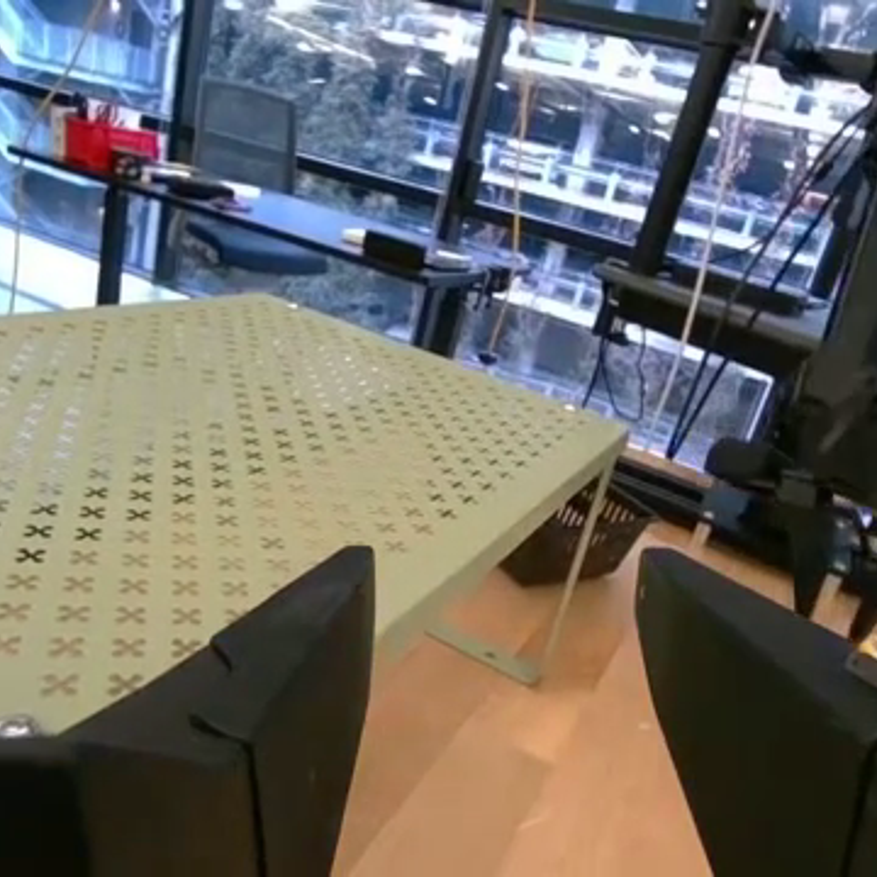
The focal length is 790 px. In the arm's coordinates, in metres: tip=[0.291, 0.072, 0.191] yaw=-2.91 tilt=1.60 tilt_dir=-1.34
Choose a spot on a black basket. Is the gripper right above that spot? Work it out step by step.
Black basket: at (539, 559)
Where the gripper would land: (410, 863)
Offset right in the image ~ 0.111 m
Offset up in the image ~ 0.386 m
Image right, in the arm's axes = (cos(yaw), sin(yaw)) = (cos(-2.91), sin(-2.91)) = (-0.973, -0.230)
Image up, in the arm's axes = (-sin(yaw), cos(yaw)) = (0.230, -0.973)
Move = offset right * image right + offset up * image up = 0.111 * (-0.973, -0.230) + 0.386 * (0.230, -0.973) = (-0.019, -0.401) m
New position = tip + move = (0.291, 0.072) + (-0.019, -0.401) = (0.272, -0.329) m
Distance to move = sqrt((-0.019)**2 + (-0.401)**2) = 0.401 m
Lined up (within 0.02 m)? 0.401 >= 0.02, so no
